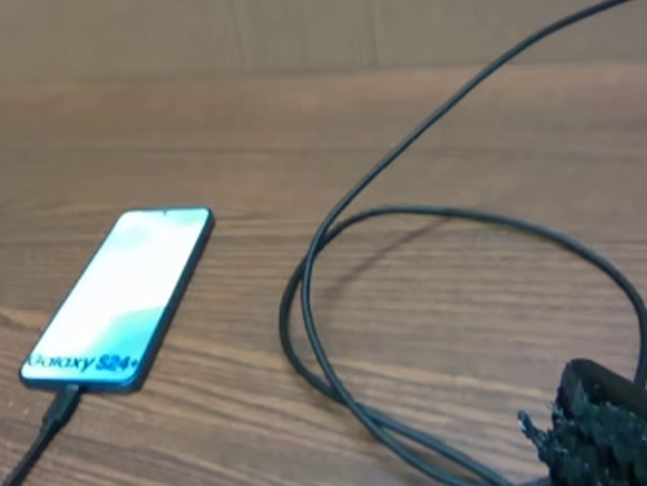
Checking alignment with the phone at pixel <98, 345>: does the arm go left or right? Left
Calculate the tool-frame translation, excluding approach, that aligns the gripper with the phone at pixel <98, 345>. 91 millimetres left and 170 millimetres down
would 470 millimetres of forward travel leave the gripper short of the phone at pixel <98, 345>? Nope
